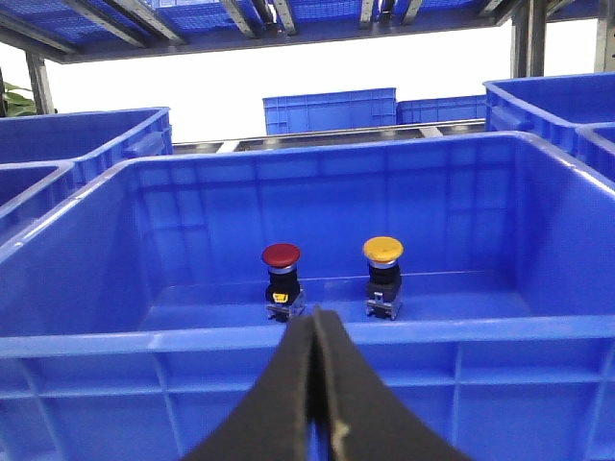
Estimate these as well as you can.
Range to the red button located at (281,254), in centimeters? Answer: About 47.3 centimeters.
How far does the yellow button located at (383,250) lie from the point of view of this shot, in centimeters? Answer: About 45.7 centimeters.
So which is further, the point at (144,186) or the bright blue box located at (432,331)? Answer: The point at (144,186).
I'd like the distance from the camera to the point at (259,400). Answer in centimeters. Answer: About 7.7 centimeters.
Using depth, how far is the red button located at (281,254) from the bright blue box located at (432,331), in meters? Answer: About 0.278 meters.
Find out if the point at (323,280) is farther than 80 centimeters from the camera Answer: No.
